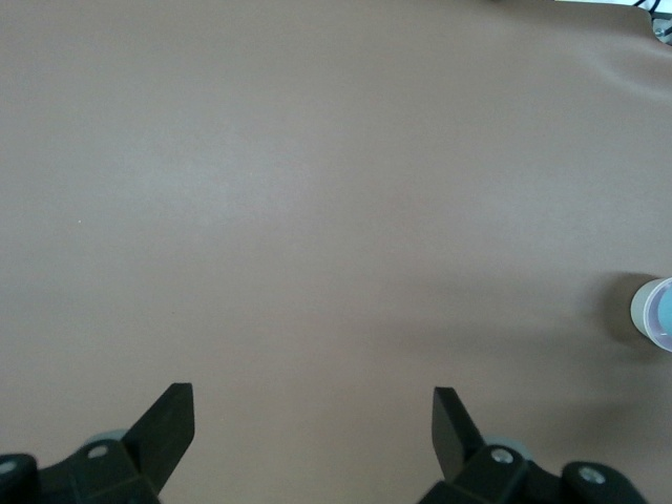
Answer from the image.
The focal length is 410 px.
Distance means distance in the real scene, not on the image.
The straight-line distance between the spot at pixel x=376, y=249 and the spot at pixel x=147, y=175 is 38.3 centimetres.
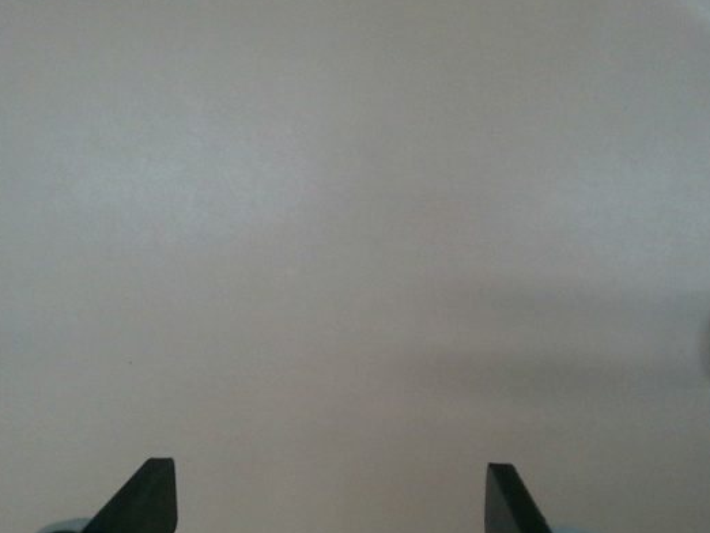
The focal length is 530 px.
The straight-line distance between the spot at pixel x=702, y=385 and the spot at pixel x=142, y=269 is 69.2 centimetres.
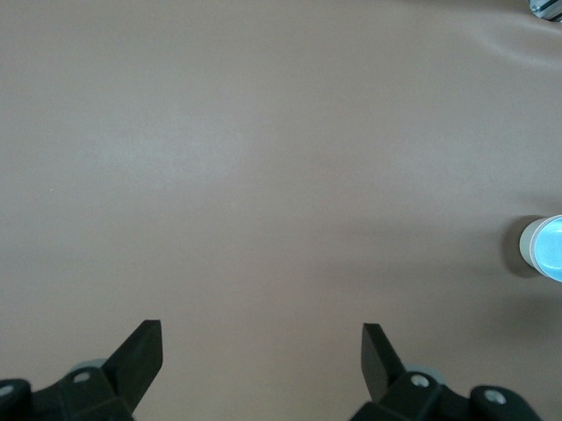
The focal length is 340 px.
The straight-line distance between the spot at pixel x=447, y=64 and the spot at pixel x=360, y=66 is 16.2 centimetres.
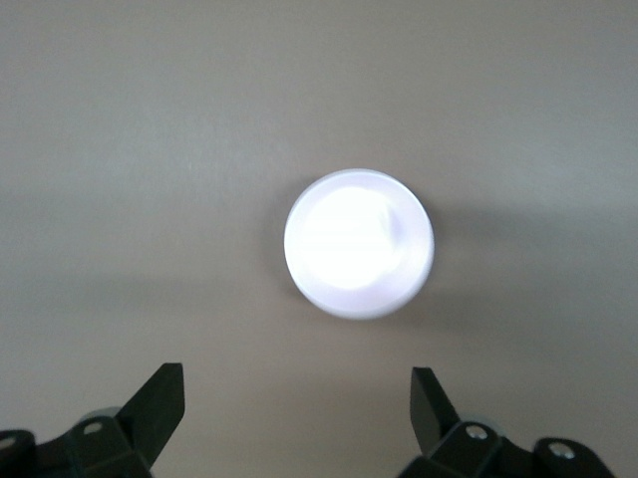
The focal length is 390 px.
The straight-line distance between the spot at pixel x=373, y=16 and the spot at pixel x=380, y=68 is 4.4 centimetres.
